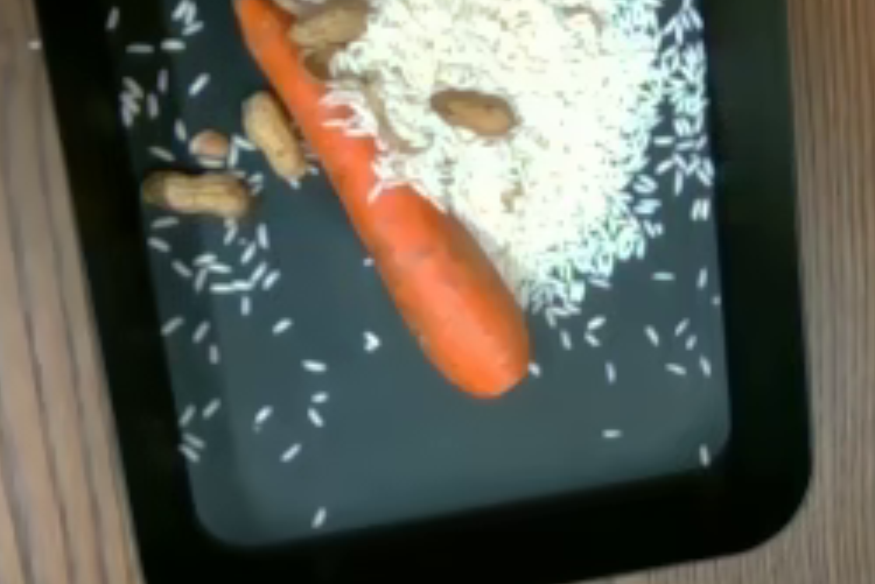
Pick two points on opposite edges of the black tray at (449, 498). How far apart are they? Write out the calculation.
Real size ≈ 20.5 cm
Edge pixels: (63, 142), (785, 86)
Size in pixels = √((785 − 63)² + (142 − 86)²) = 724 px
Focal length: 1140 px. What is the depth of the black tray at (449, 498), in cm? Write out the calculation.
Distance from the camera = focal length × real size / size in pixels = 1140 × 20.5 / 724 = 32.3 cm
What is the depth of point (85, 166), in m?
0.306
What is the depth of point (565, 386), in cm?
34.5
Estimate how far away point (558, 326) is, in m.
0.340
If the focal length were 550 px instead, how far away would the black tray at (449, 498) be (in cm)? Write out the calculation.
Distance from the camera = focal length × real size / size in pixels = 550 × 20.5 / 724 = 15.6 cm
